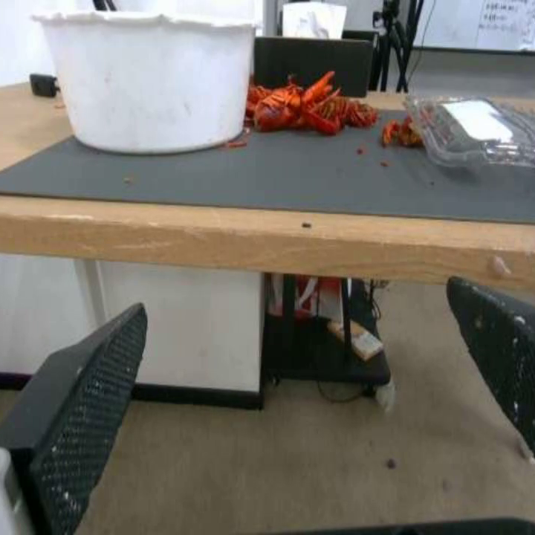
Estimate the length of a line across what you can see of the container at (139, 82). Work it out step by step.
Real size ≈ 18.2 cm
Edges: (59, 80), (247, 85)
Size in pixels = sqrt((247 - 59)^2 + (85 - 80)^2) = 188 px
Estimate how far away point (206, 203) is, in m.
0.259
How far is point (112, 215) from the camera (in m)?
0.243
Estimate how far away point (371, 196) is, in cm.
27.7
